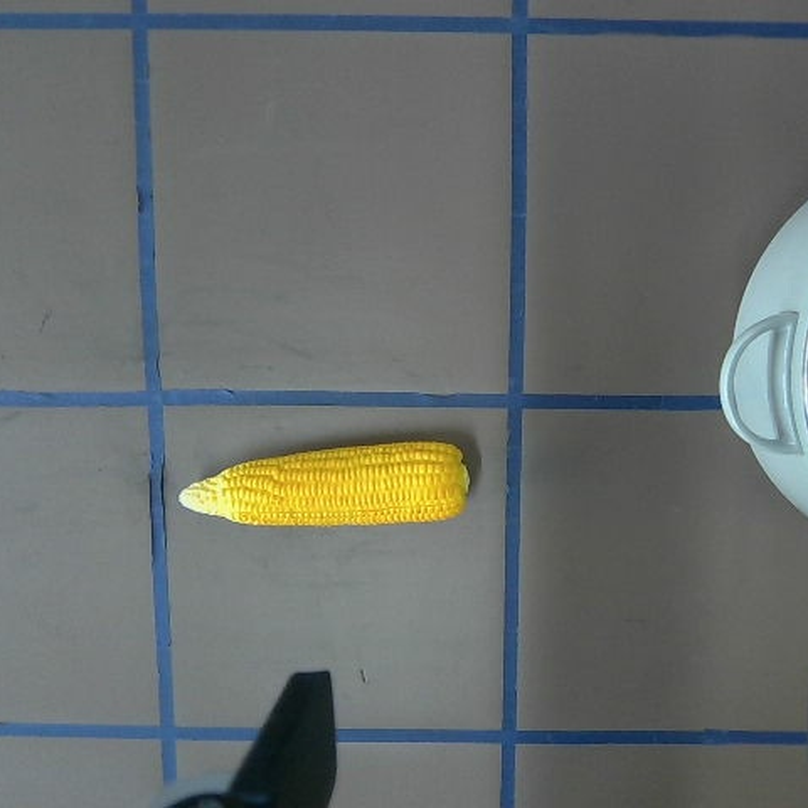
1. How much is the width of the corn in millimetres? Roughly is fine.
About 48 mm, judging by the image.
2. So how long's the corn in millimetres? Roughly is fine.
Roughly 187 mm at its longest.
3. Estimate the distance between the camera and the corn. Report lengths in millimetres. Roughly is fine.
Its depth is about 480 mm.
